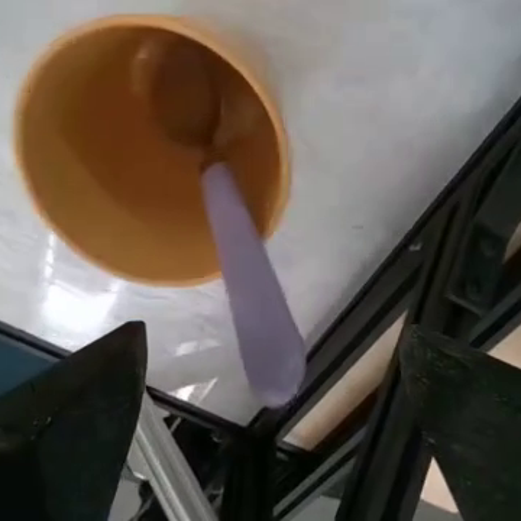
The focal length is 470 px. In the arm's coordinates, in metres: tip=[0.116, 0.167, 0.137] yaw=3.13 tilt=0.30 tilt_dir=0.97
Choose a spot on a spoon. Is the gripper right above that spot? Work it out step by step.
Spoon: at (190, 107)
Spot straight below the gripper: (308, 133)
Error right in the picture ≈ -0.054 m
Error up in the picture ≈ 0.013 m
Picture right, in the arm's axes = (cos(yaw), sin(yaw)) = (cos(3.13), sin(3.13)) = (-1.000, 0.012)
Picture up, in the arm's axes = (-sin(yaw), cos(yaw)) = (-0.012, -1.000)
Move = error right · picture right + error up · picture up = -0.054 · (-1.000, 0.012) + 0.013 · (-0.012, -1.000) = (0.054, -0.014) m
Goal = tip + move = (0.116, 0.167) + (0.054, -0.014) = (0.170, 0.153) m
Length of the move = √(0.054² + (-0.014)²) = 0.056 m
Lined up (within 0.02 m)? 0.056 ≥ 0.02, so no
